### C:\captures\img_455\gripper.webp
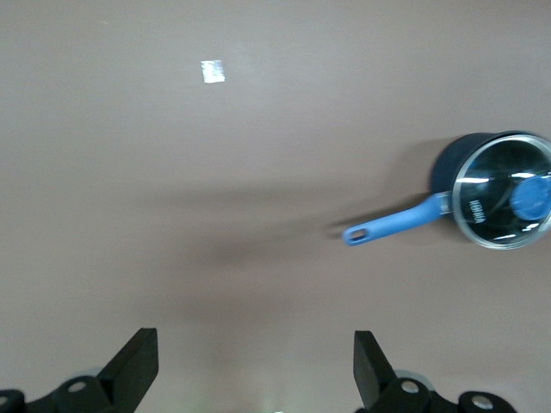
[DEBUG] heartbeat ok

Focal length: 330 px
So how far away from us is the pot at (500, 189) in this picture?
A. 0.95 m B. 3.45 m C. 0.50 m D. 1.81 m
C
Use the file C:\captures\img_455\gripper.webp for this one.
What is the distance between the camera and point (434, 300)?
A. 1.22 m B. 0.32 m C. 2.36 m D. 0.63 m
D
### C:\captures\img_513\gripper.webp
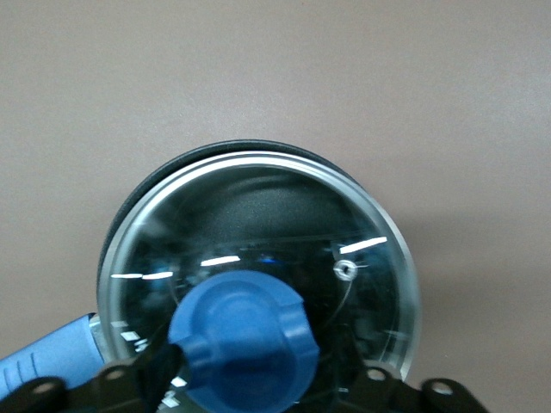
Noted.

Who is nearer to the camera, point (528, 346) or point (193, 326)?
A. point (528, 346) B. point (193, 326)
B
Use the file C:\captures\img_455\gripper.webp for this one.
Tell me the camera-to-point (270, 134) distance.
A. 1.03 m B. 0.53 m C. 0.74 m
B
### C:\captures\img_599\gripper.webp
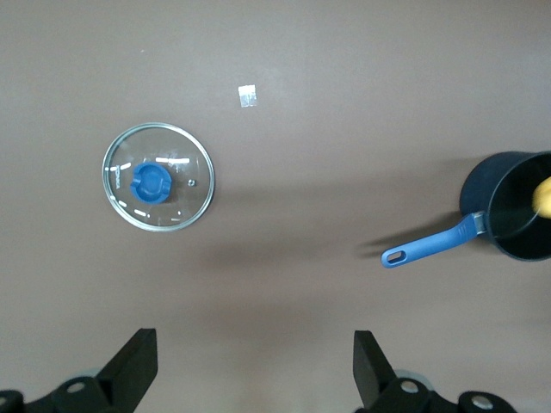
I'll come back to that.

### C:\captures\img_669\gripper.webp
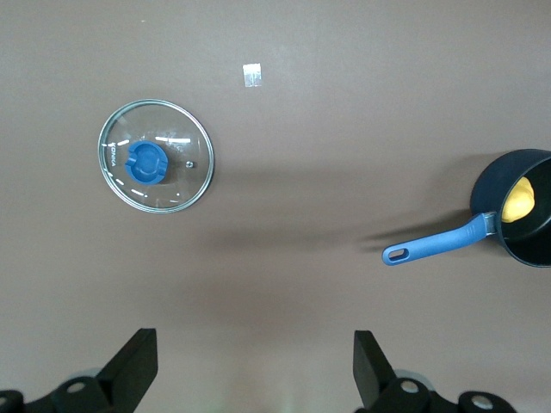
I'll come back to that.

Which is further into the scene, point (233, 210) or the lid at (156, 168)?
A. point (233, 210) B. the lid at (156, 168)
A
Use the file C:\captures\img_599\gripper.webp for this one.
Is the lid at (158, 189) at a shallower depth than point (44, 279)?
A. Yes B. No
A
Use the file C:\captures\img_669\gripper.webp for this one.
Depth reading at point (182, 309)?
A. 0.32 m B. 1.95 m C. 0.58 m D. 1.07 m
C
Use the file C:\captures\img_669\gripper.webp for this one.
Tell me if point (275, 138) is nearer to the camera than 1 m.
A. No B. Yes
B
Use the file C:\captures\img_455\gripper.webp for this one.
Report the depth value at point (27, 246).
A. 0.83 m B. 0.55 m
B
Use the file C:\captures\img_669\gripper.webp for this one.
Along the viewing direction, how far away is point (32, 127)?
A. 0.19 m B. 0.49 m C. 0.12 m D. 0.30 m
B
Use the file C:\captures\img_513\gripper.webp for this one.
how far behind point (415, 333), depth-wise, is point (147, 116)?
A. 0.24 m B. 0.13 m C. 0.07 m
C
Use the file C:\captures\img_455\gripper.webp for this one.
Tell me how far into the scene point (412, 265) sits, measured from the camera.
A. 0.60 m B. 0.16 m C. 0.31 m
A
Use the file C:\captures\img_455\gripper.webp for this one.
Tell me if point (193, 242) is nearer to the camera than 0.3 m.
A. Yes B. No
B
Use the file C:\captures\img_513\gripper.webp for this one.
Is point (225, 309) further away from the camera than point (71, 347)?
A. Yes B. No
B
